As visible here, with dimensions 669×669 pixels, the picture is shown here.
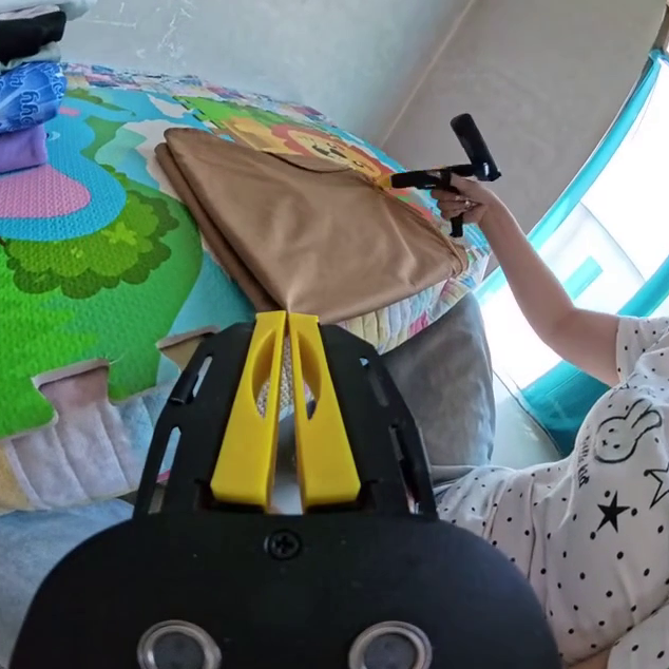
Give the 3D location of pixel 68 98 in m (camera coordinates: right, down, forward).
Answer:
(-0.564, -0.510, 0.332)

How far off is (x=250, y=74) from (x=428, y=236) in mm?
1184

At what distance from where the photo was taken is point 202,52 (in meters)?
0.739

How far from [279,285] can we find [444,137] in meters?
2.188

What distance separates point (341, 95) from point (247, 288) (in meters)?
1.758

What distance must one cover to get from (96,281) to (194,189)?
0.547 ft

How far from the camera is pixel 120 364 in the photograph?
0.561ft

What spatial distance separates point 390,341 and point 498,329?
2133 mm

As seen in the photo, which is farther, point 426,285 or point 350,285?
point 426,285

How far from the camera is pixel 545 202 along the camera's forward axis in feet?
5.091

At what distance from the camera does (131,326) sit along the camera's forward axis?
0.188 metres

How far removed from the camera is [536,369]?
83.12 inches

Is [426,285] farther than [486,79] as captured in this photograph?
No

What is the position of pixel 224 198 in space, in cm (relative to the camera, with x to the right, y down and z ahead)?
(-12.5, -15.7, 30.3)

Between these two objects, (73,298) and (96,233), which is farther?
(96,233)

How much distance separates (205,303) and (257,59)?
1.366 meters

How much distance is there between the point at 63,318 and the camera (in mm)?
157

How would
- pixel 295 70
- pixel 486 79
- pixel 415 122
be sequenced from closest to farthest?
pixel 295 70 < pixel 486 79 < pixel 415 122

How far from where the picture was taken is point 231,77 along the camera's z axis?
92.0cm

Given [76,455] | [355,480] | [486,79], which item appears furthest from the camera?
[486,79]

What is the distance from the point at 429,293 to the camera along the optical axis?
567mm

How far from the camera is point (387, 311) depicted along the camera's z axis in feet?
1.453

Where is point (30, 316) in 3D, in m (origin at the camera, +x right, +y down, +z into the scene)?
(-0.217, -0.008, 0.140)
